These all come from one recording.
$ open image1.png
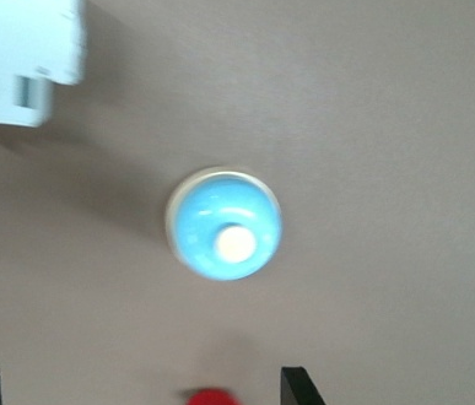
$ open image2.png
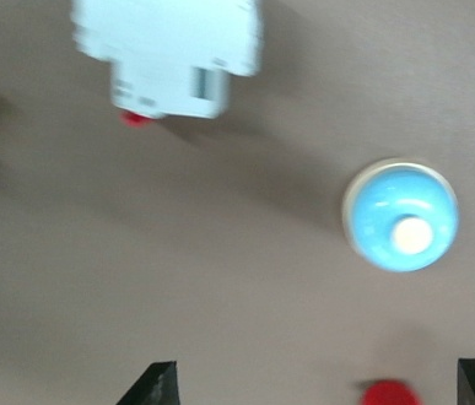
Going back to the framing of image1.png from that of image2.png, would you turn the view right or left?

Right.

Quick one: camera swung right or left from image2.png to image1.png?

Right.

